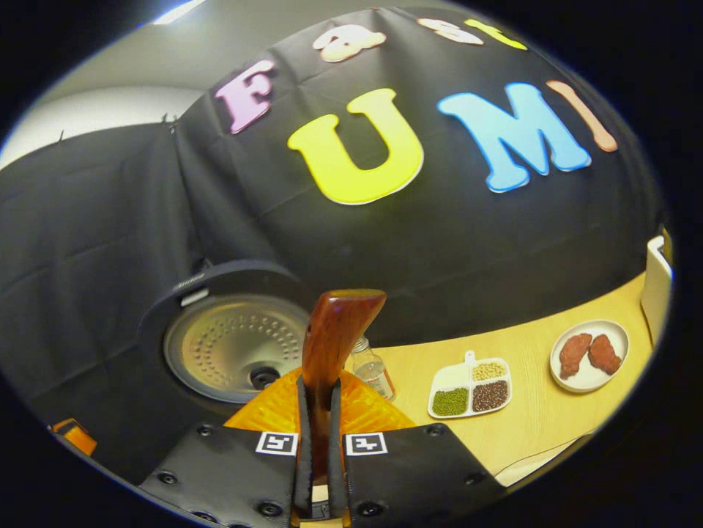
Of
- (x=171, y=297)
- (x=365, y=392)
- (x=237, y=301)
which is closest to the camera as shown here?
(x=365, y=392)

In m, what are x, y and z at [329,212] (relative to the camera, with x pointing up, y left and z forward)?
(0.160, 0.058, 0.623)

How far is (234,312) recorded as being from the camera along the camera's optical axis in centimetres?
20.0

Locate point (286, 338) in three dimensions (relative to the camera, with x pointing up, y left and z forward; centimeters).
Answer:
(-9.6, 7.1, 24.5)

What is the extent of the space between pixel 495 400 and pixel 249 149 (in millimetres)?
1011

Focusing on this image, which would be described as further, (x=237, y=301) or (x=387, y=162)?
(x=387, y=162)

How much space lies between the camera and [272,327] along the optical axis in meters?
0.232

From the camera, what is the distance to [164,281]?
2.070 feet

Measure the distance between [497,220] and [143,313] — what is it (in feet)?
3.587

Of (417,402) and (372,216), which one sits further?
(372,216)

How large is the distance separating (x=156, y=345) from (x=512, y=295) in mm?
725

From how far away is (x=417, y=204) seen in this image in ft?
1.800

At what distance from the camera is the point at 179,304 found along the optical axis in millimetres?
163

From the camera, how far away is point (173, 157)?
780 millimetres

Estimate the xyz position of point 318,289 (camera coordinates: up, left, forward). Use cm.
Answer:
(-8.6, 9.9, 69.5)

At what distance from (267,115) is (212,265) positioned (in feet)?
2.146

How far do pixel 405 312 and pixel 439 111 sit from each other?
24.89 inches

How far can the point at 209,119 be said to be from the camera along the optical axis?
0.688m

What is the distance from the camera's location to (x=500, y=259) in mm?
510

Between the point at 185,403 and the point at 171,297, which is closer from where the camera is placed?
the point at 171,297

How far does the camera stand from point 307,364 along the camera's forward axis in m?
0.098

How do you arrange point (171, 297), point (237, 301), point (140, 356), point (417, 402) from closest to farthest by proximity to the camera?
point (171, 297) → point (237, 301) → point (417, 402) → point (140, 356)

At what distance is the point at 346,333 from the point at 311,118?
2.340ft
